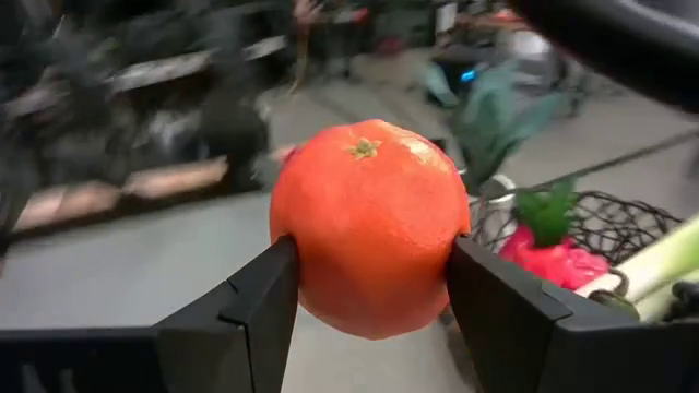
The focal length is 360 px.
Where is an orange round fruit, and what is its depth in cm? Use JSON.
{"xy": [369, 200], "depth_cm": 9.5}
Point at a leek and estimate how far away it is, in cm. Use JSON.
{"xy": [668, 260], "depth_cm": 31.2}
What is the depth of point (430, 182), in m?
0.10
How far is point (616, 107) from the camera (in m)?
3.50
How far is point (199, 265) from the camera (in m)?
0.48
